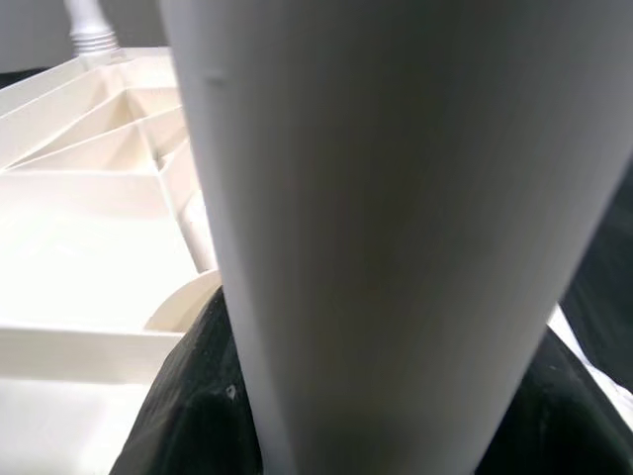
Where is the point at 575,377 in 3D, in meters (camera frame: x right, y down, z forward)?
(0.039, 0.022, 0.059)

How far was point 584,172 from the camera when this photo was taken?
47 mm

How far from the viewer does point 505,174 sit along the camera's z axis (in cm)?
4.5

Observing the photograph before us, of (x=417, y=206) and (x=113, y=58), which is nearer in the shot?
(x=417, y=206)

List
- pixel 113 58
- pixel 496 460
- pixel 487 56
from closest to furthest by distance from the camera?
1. pixel 487 56
2. pixel 496 460
3. pixel 113 58

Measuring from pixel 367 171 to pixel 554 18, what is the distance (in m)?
0.023

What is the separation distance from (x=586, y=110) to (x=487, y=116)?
0.037 ft

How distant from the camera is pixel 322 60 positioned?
0.139 ft

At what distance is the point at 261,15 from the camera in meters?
0.041

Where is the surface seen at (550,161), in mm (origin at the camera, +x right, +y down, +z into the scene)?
(26, -8, 45)

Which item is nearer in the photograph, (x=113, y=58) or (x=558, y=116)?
(x=558, y=116)

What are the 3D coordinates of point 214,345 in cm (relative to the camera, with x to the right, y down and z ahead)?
(-1.6, 1.7, 6.1)

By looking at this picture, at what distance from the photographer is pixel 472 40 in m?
0.039

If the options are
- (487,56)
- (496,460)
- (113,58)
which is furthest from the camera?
(113,58)

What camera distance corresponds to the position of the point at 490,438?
6.1 cm

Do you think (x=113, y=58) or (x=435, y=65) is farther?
(x=113, y=58)

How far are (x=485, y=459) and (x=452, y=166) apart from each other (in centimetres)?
4.8

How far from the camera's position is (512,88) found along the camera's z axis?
0.137ft

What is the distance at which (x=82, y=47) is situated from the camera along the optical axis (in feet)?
1.327

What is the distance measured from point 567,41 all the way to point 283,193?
0.034m

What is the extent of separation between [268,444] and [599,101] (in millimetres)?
64

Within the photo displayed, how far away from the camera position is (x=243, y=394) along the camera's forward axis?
61 mm
